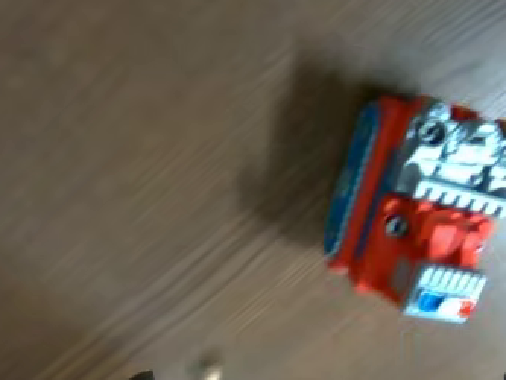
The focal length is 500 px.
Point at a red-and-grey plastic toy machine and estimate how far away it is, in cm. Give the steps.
Position in the image: (426, 184)
Endpoints: (390, 300), (452, 106)
Size in the image = sqrt((452 - 390)**2 + (300 - 106)**2) = 204 px
True size ~ 8.7 cm
Depth = focal length * true size / size in the image = 500 * 8.7 / 204 = 21.3 cm
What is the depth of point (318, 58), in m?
0.239
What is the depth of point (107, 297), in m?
0.263
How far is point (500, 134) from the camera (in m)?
0.210
